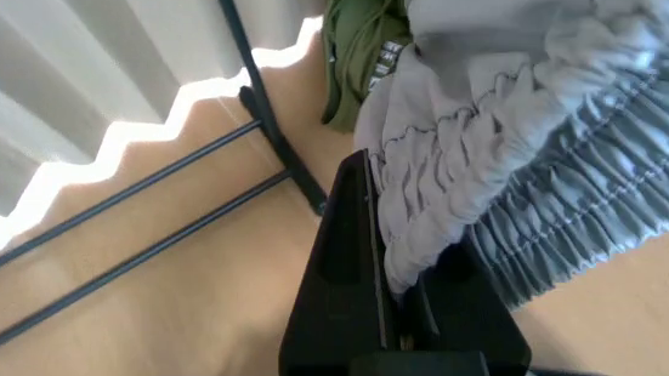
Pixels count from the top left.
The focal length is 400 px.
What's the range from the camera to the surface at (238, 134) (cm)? 93.4 centimetres, roughly.
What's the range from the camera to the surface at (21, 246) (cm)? 84.5 centimetres, roughly.
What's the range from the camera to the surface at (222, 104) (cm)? 98.2 centimetres, roughly.
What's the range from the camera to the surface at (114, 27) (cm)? 74.2 centimetres, roughly.
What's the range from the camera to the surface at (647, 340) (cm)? 67.7 centimetres, roughly.
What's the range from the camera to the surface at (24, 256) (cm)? 84.0 centimetres, roughly.
